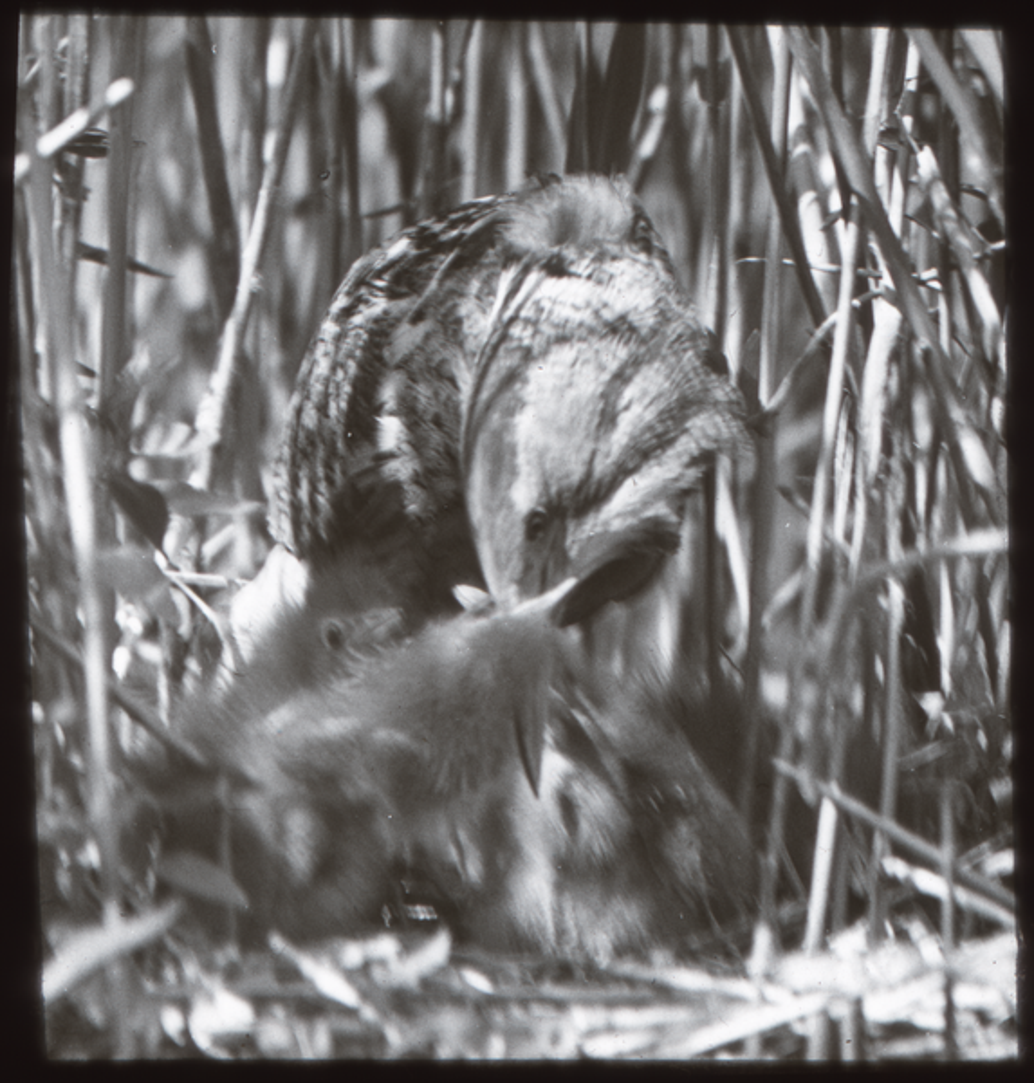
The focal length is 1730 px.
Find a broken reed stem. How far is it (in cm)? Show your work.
Pixel: (248, 275)
Edges: (197, 488), (309, 18)
Size in pixels = √((309 - 197)² + (488 - 18)²) = 483 px
Physical size ≈ 29.0 cm
Depth = focal length · physical size / size in pixels = 1730 · 29.0 / 483 = 103.9 cm
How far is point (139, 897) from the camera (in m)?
0.996
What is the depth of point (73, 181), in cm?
105.8
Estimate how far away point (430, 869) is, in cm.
100.0
